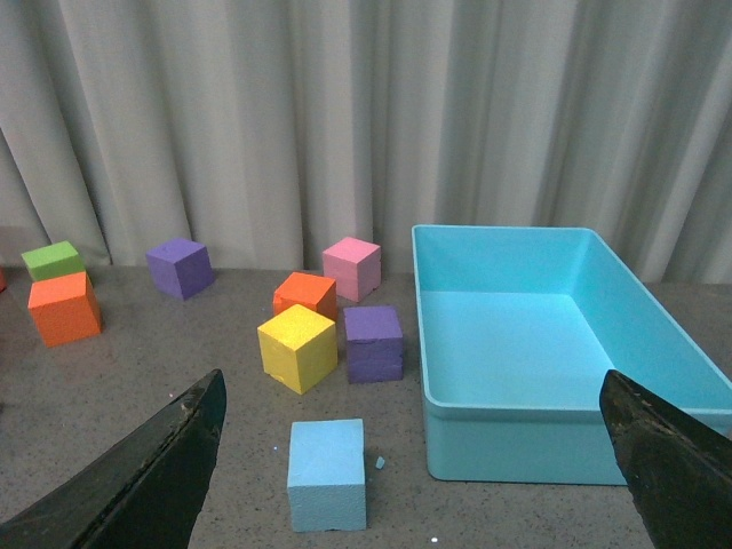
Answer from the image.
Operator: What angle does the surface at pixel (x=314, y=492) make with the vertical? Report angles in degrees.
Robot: Roughly 5°.
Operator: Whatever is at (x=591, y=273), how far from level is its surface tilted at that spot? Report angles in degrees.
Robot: Roughly 84°.
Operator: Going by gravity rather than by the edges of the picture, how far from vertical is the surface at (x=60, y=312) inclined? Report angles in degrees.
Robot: Roughly 5°.
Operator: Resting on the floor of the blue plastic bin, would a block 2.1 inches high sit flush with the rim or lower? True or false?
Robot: True.
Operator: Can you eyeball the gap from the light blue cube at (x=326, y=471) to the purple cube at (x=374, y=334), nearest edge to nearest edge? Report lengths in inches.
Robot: Roughly 3.9 inches.
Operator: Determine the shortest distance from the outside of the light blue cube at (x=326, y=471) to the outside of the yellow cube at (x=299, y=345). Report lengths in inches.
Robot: Roughly 3.4 inches.
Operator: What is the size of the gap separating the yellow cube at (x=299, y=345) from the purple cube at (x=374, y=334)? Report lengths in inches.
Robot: Roughly 0.4 inches.
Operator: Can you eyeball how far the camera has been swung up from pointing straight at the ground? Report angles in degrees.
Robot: Roughly 60°.
